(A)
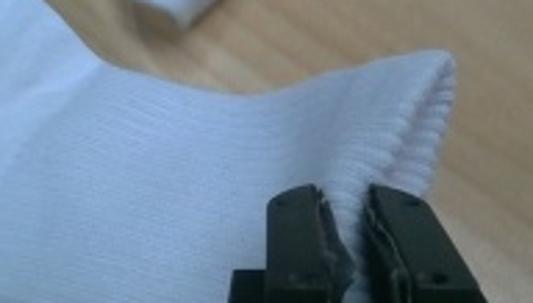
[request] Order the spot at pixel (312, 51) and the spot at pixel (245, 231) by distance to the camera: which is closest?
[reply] the spot at pixel (245, 231)
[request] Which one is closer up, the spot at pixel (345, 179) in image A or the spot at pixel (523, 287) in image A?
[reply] the spot at pixel (345, 179) in image A
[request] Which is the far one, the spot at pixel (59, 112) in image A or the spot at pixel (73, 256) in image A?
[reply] the spot at pixel (59, 112) in image A
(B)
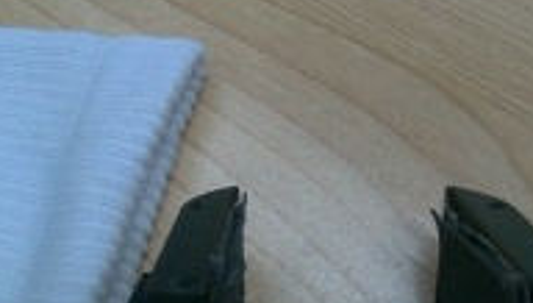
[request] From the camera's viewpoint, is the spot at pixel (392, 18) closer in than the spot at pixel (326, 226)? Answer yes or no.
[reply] no
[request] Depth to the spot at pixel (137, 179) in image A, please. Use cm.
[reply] 14.2 cm
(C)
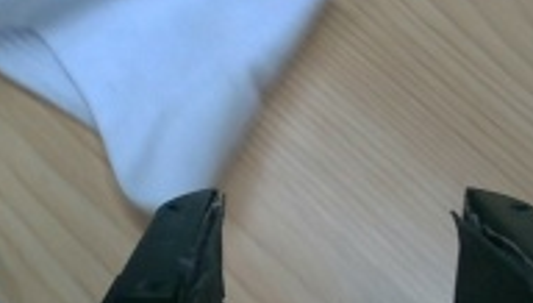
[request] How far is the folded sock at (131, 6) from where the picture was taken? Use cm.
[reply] 19.4 cm
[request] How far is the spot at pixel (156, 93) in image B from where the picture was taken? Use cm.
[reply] 12.6 cm
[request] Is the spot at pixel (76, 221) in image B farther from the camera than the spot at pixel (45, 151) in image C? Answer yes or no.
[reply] no
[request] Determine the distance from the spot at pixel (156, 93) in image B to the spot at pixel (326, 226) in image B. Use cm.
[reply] 4.4 cm
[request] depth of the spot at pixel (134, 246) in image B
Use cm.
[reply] 11.9 cm
